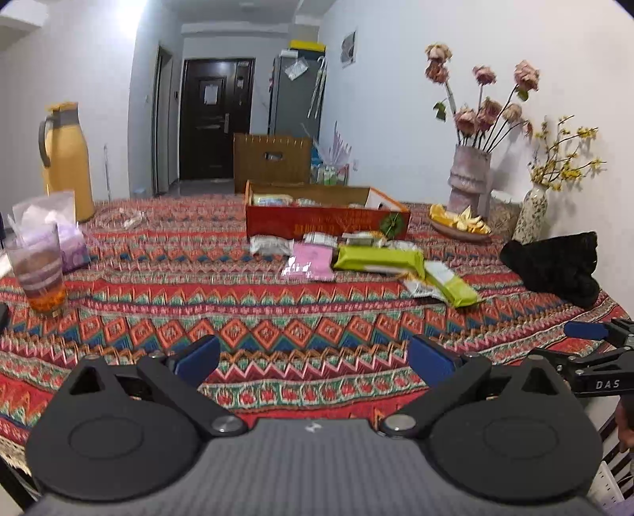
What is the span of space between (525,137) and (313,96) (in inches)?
107.38

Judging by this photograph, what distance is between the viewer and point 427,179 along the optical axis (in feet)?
4.225

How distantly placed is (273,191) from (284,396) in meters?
0.576

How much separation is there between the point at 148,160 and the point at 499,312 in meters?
3.721

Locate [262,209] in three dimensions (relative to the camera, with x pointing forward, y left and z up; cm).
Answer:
(51.7, 9.4, 9.9)

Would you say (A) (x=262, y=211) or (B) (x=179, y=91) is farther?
(B) (x=179, y=91)

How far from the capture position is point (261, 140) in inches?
53.35

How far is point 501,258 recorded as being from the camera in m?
0.577

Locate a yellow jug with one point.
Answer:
[65, 158]

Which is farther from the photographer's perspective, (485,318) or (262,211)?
(262,211)

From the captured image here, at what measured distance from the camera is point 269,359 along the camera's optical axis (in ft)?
0.916

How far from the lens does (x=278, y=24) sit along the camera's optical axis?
11.404 ft

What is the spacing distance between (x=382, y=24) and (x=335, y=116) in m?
1.129

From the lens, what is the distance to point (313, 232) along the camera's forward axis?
0.558 meters

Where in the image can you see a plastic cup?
[40,270]

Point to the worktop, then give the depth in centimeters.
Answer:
(277, 301), 37.5 centimeters

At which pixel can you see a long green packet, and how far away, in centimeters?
[377,260], 45.2 centimeters

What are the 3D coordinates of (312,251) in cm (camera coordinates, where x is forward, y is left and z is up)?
(47.0, 0.5, 2.2)

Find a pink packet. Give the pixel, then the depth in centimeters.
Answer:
[311,264], 44.0 centimeters

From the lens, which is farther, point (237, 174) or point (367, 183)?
point (367, 183)

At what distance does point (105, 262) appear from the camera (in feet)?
1.338

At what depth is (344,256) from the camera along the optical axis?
0.465m
